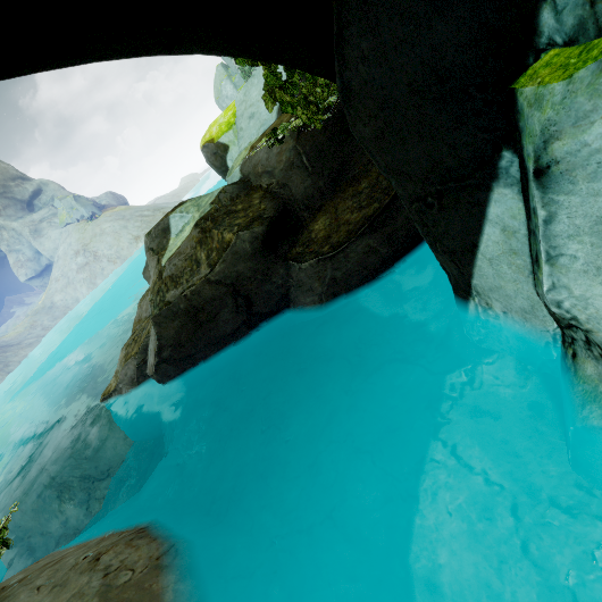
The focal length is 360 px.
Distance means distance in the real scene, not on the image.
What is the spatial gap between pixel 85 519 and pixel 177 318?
891 inches

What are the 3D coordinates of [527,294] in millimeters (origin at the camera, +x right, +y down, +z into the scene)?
(1603, -34, 2701)

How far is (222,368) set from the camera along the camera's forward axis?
6451 millimetres

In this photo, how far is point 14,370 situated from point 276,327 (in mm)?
36738

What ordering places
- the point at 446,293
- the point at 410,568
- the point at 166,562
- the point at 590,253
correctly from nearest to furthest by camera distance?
the point at 590,253 < the point at 410,568 < the point at 166,562 < the point at 446,293

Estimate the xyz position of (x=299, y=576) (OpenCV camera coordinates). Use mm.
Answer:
(-18, 2331, 2925)

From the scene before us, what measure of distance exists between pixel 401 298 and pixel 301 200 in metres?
2.12

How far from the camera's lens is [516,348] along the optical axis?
3244mm

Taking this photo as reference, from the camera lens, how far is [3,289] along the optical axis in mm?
64921

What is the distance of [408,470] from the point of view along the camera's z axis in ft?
10.2

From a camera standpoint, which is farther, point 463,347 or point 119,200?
point 119,200

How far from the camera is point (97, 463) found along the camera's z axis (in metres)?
22.7

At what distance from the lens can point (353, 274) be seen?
186 inches

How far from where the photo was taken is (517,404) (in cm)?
316

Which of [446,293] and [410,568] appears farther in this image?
[446,293]

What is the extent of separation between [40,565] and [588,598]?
5341 mm

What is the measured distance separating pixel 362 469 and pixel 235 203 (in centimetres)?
456

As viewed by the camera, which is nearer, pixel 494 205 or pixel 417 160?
pixel 494 205

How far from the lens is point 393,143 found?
268 centimetres

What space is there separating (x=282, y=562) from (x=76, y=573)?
2.03 m

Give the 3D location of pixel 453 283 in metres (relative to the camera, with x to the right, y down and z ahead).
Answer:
(1.41, -0.15, 3.49)

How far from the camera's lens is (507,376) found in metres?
3.31

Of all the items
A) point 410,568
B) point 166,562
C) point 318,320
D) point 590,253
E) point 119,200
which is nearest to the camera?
point 590,253
